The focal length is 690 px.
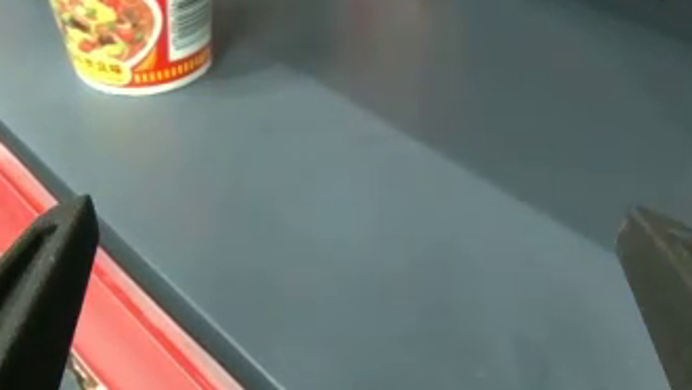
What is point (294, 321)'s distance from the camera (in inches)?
9.35

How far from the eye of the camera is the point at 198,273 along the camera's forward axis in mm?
252

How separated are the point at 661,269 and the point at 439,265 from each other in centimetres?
14.8

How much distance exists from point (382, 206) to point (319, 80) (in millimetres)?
94

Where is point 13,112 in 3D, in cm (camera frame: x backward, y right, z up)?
(-32.2, -15.8, 3.9)

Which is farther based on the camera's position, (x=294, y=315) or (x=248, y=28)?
(x=248, y=28)

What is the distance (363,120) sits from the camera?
0.323m

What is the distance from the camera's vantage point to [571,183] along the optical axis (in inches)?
11.57

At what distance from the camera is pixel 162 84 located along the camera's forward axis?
1.090 feet

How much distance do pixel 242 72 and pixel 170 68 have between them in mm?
38

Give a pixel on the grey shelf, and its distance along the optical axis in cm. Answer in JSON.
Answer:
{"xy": [443, 286], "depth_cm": 25.1}

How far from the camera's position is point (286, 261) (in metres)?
0.259

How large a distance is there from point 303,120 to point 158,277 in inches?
4.28

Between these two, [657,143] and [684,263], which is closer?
[684,263]

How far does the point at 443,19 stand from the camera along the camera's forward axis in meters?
0.392

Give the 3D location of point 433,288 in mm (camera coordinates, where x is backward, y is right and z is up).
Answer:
(-250, 32, -34)

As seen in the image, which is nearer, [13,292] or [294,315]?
[13,292]

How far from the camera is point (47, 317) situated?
3.82 inches
